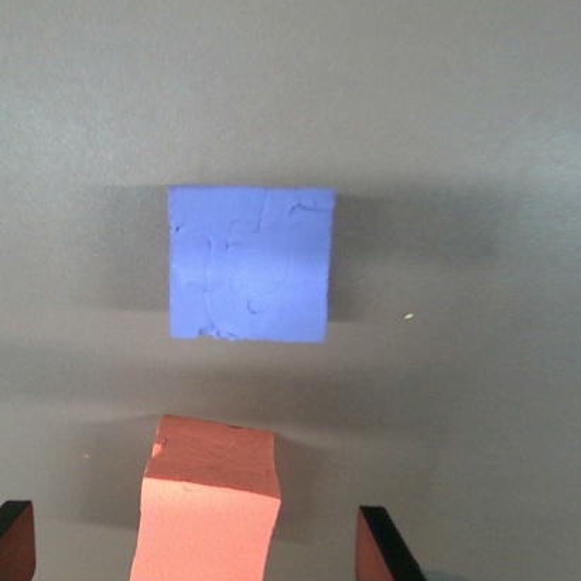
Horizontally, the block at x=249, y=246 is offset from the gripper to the right.
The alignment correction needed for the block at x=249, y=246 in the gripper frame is 1.7 centimeters right and 9.0 centimeters up.
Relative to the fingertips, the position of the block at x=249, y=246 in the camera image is higher.
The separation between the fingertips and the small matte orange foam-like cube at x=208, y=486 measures 6.9 centimeters.
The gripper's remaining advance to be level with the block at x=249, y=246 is 5.2 centimeters.
